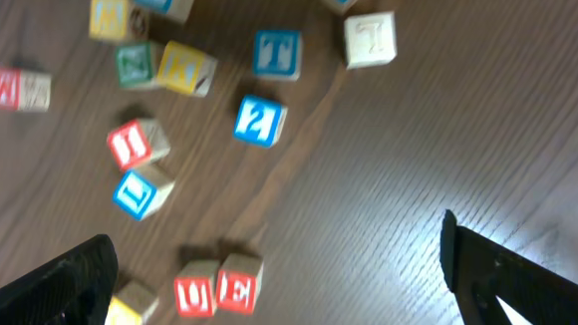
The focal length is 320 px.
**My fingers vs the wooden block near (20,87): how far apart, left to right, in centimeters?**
Left 21.3 cm

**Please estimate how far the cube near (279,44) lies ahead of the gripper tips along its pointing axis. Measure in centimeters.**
15.9 cm

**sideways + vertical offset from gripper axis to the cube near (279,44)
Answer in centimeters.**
Right 0.2 cm, up 4.1 cm

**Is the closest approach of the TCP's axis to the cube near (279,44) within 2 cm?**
No

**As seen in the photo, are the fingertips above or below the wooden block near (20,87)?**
Below

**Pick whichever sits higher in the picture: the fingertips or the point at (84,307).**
The fingertips

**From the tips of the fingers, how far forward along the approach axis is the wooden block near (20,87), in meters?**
0.189 m

